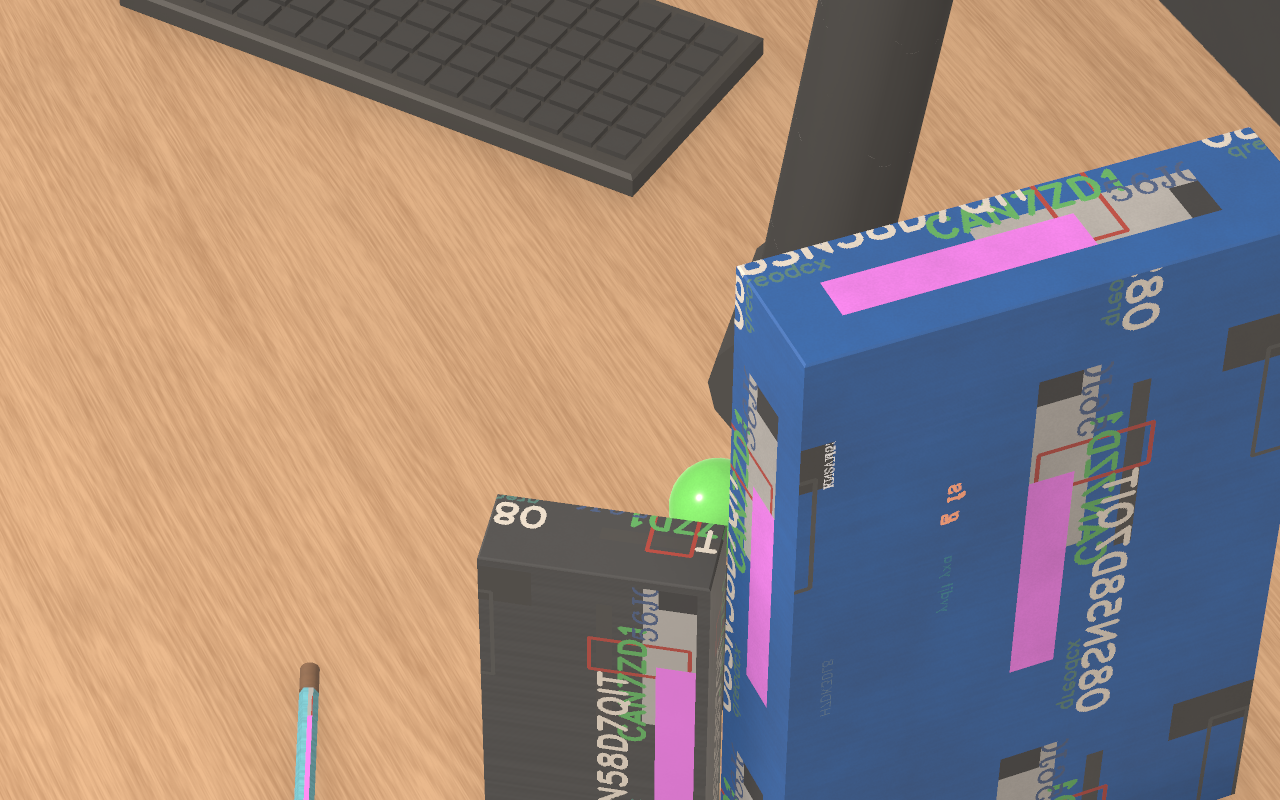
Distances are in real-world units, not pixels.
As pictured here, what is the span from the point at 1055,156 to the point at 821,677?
0.526 m

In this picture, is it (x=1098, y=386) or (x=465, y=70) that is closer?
(x=1098, y=386)

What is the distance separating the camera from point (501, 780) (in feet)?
4.834

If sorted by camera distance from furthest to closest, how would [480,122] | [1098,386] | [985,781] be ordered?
[480,122] → [985,781] → [1098,386]

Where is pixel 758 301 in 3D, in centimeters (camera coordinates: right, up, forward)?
(4.1, 3.4, 130.9)

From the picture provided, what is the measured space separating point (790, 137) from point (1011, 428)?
0.141 m

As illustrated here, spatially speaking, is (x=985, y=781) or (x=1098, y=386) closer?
(x=1098, y=386)

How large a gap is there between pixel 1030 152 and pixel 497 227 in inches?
10.40

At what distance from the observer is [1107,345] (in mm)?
1337

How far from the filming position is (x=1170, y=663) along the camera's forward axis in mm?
1472

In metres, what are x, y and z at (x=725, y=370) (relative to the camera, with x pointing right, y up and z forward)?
(0.033, 0.011, 1.449)

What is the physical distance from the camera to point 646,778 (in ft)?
4.778

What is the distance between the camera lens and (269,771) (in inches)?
61.15

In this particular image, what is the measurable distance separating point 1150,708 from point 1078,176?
0.792 feet

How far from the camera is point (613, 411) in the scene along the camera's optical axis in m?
1.714

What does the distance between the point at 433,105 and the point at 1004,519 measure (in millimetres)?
566

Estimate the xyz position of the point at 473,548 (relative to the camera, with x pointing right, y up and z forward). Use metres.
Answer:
(-0.072, -0.064, 1.649)

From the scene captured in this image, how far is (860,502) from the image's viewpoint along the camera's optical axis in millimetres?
1338

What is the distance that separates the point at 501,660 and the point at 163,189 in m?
0.481

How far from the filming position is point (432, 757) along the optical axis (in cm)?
155.9

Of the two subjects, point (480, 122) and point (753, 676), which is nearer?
point (753, 676)

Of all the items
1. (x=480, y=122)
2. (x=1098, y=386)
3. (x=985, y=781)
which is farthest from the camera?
(x=480, y=122)

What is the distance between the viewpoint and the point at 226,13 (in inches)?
75.12
